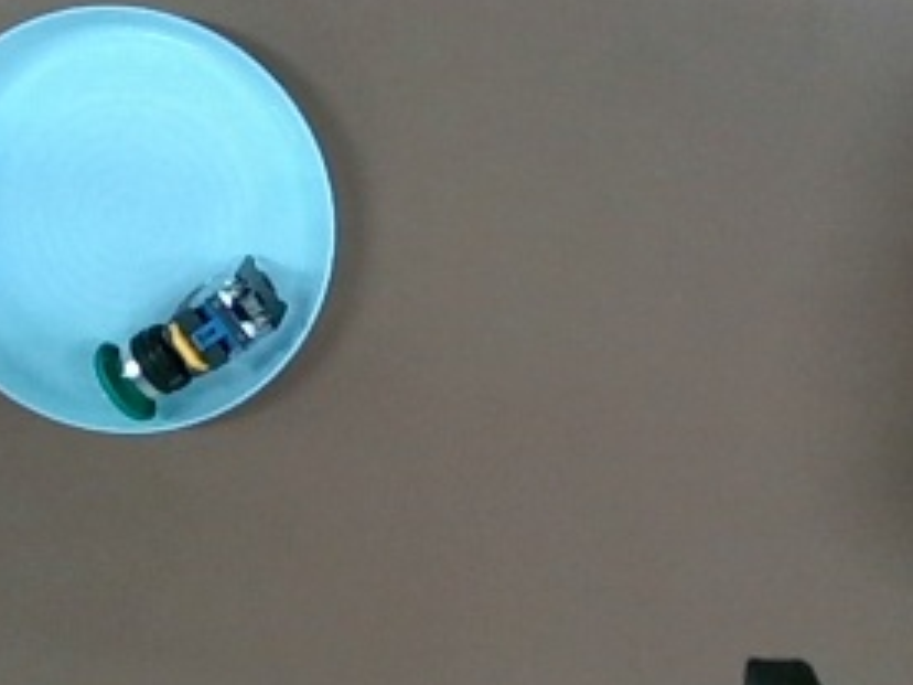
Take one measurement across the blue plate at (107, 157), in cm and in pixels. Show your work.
Real span: about 18.3 cm
Opposite edges: (119, 8), (119, 431)
Span in pixels = 431 - 8 = 423 px
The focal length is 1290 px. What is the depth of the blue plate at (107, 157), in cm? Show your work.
Distance = focal length * real span / span in pixels = 1290 * 18.3 / 423 = 55.8 cm
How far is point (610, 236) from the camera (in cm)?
55.5
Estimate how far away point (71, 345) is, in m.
0.571
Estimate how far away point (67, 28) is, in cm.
53.8
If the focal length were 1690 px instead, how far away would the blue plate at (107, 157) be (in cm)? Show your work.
Distance = focal length * real span / span in pixels = 1690 * 18.3 / 423 = 73.1 cm
